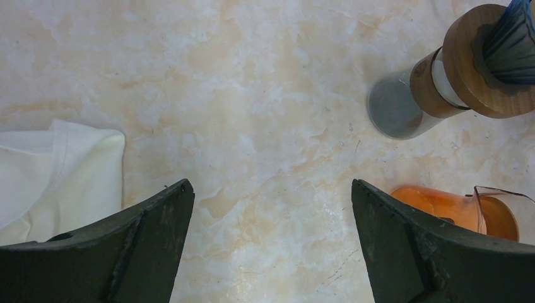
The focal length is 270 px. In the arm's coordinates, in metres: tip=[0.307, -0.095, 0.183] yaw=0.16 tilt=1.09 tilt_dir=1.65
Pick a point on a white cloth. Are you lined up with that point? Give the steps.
White cloth: at (60, 161)
Spot straight below the gripper: (249, 199)
Error right in the picture ≈ -0.164 m
Error up in the picture ≈ 0.027 m
Picture right, in the arm's axes = (cos(yaw), sin(yaw)) = (cos(0.16), sin(0.16)) = (0.987, 0.159)
Picture up, in the arm's axes = (-sin(yaw), cos(yaw)) = (-0.159, 0.987)
Move = error right · picture right + error up · picture up = -0.164 · (0.987, 0.159) + 0.027 · (-0.159, 0.987) = (-0.166, 0.001) m
Target = tip + move = (0.307, -0.095) + (-0.166, 0.001) = (0.141, -0.094) m
Length of the move = √((-0.166)² + 0.001²) = 0.166 m
Lined up (within 0.02 m)? 0.166 ≥ 0.02, so no
